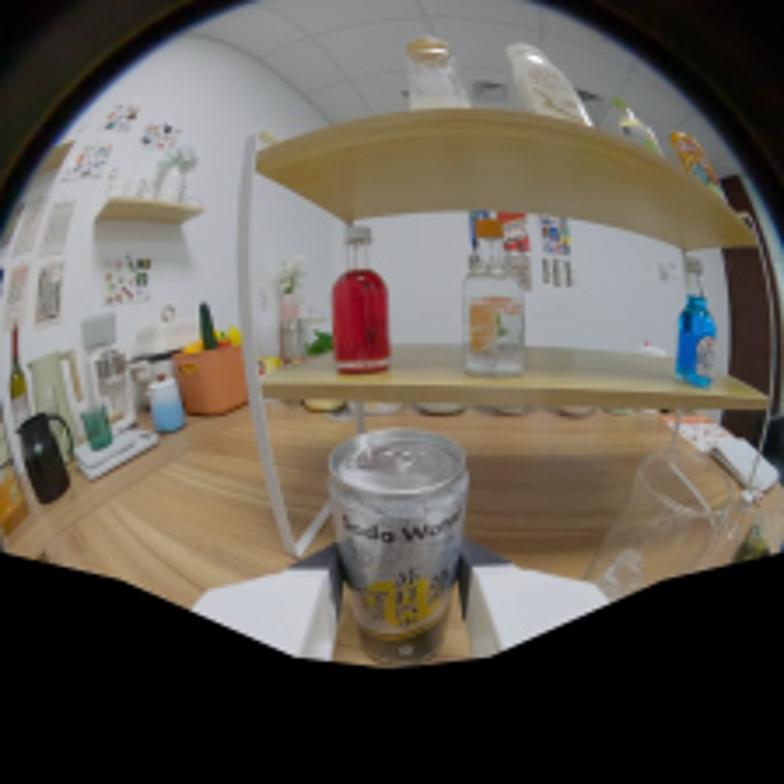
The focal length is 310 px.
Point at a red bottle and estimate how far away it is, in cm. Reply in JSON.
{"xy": [362, 306], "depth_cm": 18.4}
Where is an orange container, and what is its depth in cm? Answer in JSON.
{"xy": [211, 383], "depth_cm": 58.3}
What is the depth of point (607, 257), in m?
1.525
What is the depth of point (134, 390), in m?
0.642
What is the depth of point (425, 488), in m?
0.086
